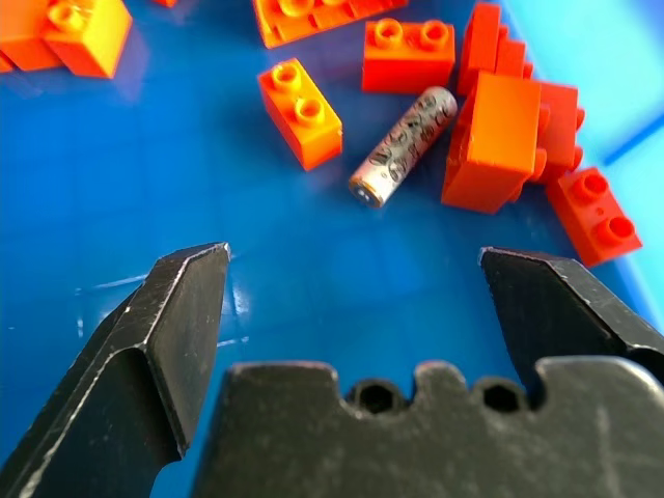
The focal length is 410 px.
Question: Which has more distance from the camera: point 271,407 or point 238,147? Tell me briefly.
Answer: Point 238,147 is the farther one.

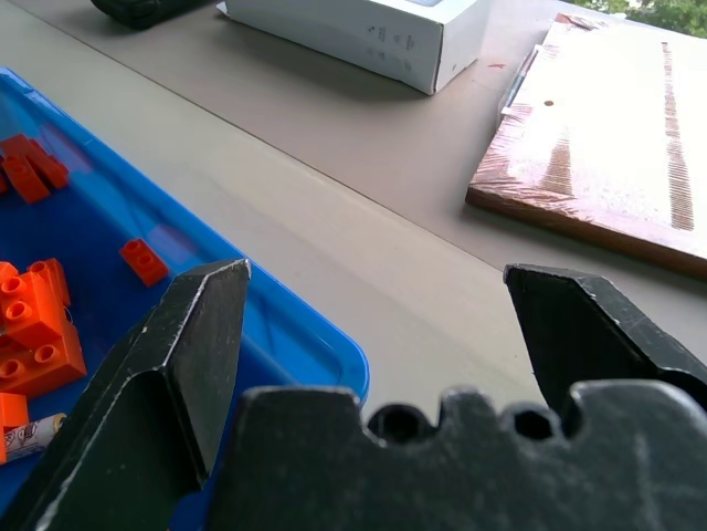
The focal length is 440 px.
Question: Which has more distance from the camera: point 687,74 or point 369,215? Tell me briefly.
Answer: Point 687,74 is the farther one.

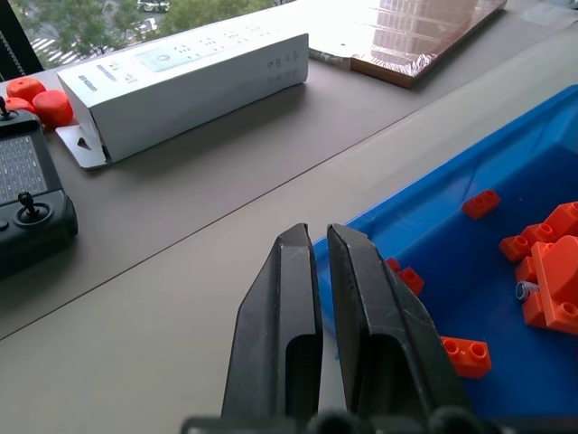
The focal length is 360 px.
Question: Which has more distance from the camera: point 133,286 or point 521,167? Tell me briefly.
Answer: Point 521,167 is the farther one.

